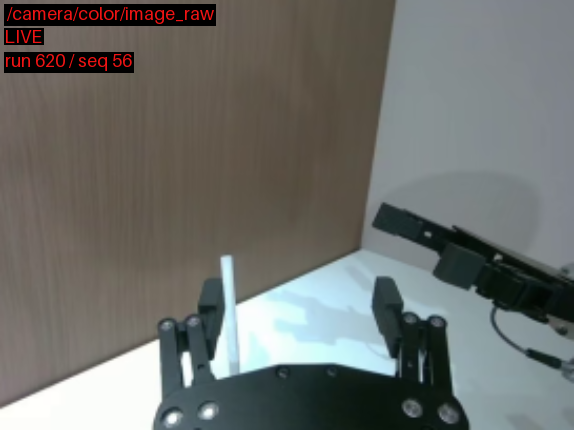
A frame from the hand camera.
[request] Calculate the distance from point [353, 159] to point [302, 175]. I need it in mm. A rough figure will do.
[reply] 168
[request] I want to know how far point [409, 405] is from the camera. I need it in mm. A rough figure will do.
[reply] 125
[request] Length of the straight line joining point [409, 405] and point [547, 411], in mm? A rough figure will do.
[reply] 422
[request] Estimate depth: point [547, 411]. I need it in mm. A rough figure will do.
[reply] 417
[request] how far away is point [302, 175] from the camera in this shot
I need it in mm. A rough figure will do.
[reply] 646
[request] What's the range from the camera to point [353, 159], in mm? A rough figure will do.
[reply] 762
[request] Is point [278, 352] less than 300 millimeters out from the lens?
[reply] No
